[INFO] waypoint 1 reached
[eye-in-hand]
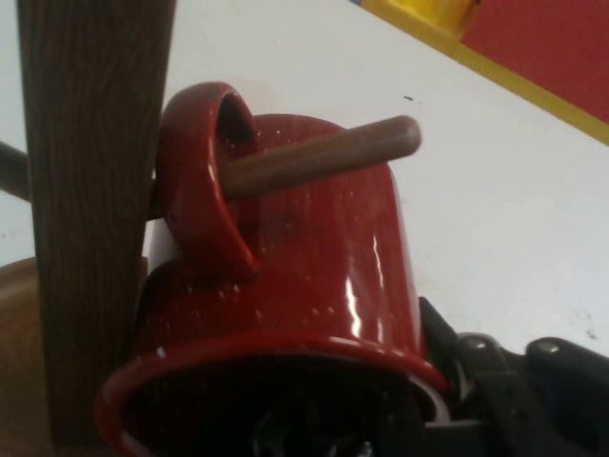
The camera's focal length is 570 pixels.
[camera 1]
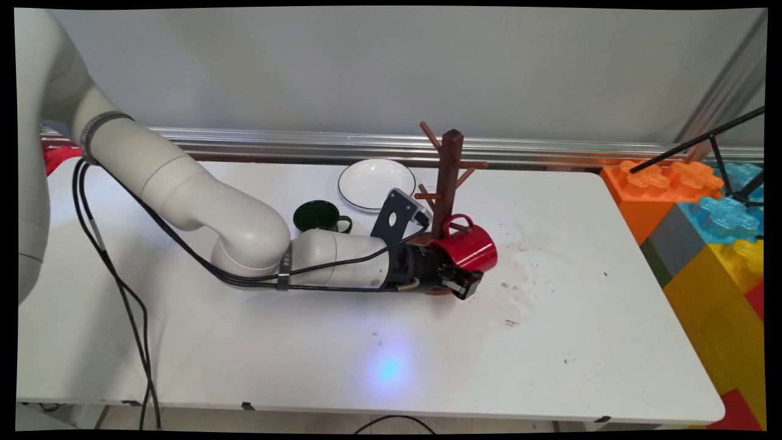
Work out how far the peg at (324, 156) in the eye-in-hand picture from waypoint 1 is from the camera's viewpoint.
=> Roughly 12.5 cm.
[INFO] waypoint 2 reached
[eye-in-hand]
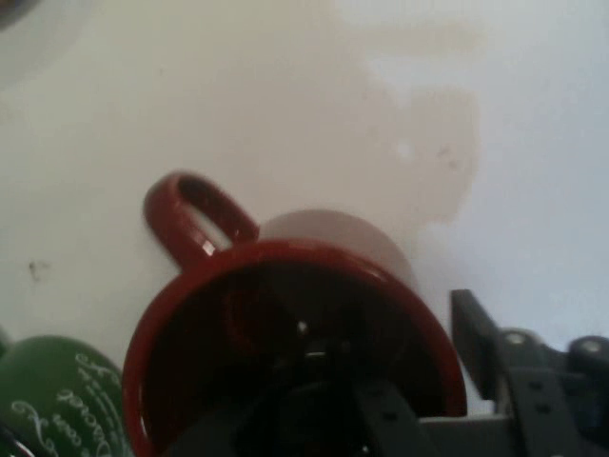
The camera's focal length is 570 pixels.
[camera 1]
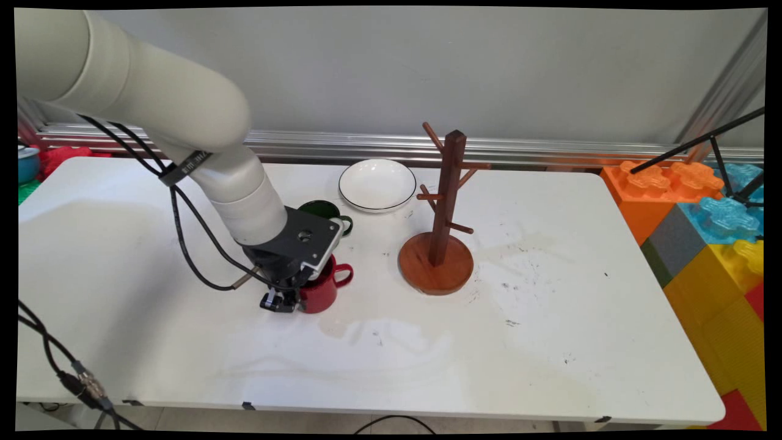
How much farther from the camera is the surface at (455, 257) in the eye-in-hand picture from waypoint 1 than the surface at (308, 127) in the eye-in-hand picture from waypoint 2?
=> 12.0 cm.
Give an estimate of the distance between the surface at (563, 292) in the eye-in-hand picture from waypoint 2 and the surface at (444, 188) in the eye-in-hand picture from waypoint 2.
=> Roughly 6.8 cm.
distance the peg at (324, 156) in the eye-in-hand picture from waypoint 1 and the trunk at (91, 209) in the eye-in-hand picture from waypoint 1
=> Roughly 5.0 cm.
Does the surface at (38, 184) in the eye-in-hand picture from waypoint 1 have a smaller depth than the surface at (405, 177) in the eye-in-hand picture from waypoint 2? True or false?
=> True.
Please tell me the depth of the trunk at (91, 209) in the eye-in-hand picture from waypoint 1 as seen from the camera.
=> Roughly 11.8 cm.
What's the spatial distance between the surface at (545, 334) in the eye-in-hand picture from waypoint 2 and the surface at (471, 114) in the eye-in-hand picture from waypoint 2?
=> Roughly 10.0 cm.
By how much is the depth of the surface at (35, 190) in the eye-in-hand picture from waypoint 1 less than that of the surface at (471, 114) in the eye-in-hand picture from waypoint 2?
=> 12.0 cm.
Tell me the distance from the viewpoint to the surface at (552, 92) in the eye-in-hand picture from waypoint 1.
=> Roughly 77.7 cm.
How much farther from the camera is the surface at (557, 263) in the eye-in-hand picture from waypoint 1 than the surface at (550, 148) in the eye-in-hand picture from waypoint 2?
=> 15.0 cm.
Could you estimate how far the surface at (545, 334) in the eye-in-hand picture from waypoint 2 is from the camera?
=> Roughly 24.9 cm.
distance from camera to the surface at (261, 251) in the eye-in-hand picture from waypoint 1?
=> Roughly 12.5 cm.
